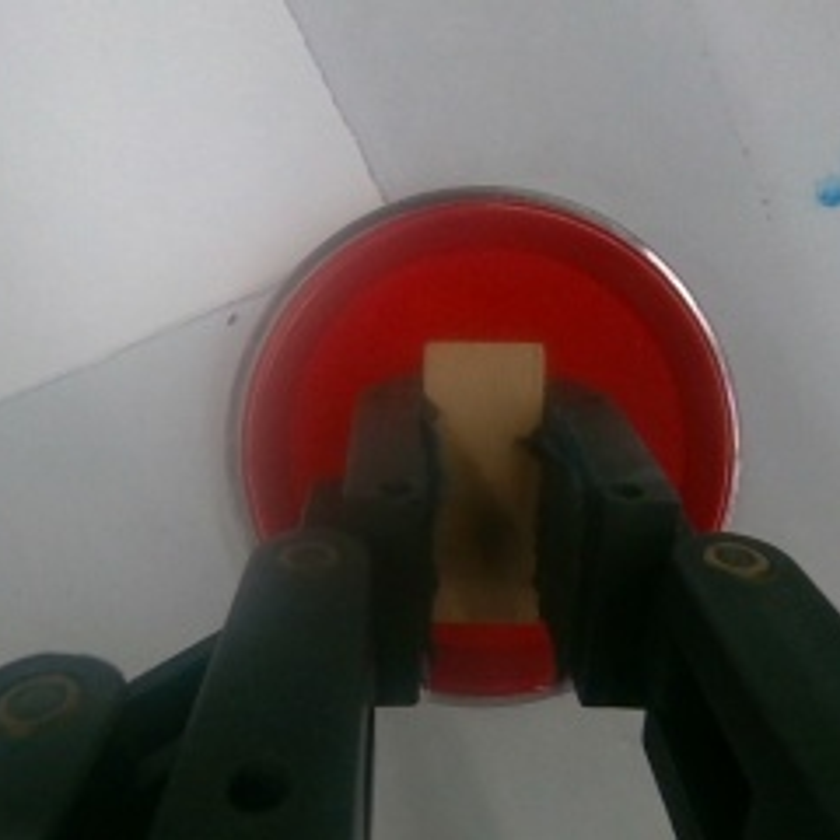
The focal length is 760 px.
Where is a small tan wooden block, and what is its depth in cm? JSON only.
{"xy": [481, 376], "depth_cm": 9.7}
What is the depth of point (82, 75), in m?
0.122
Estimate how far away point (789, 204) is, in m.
0.132
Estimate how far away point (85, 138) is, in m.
0.122
